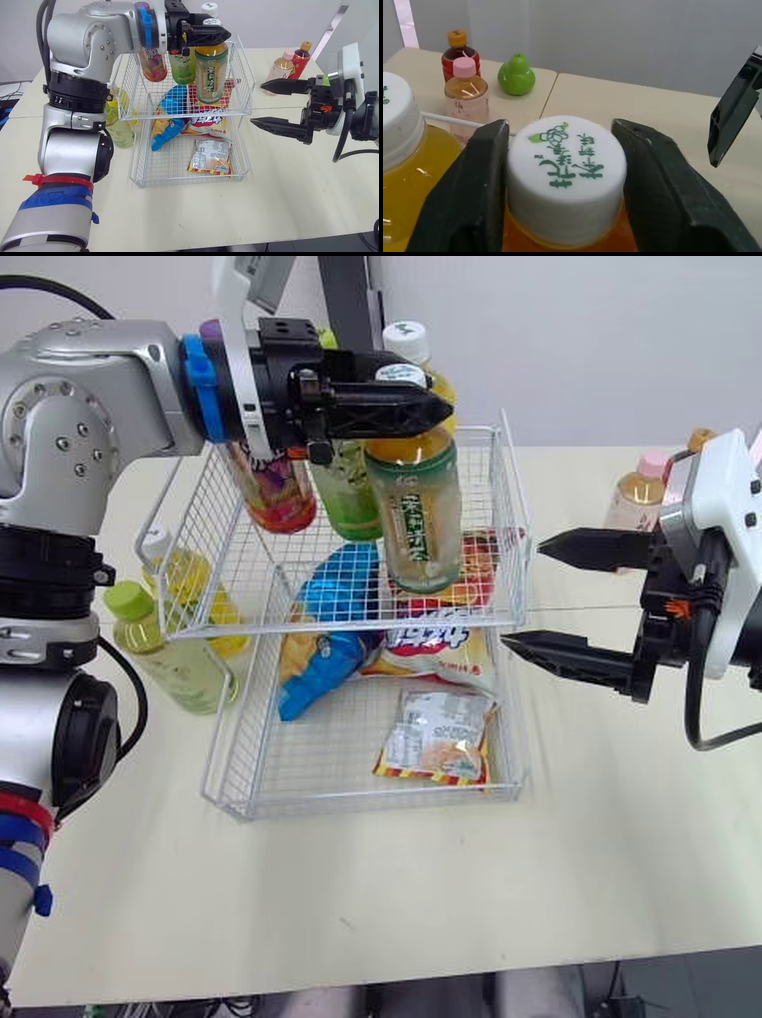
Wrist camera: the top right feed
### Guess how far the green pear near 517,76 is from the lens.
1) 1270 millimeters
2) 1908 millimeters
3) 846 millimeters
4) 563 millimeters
4

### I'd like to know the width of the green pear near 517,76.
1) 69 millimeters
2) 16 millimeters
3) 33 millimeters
1

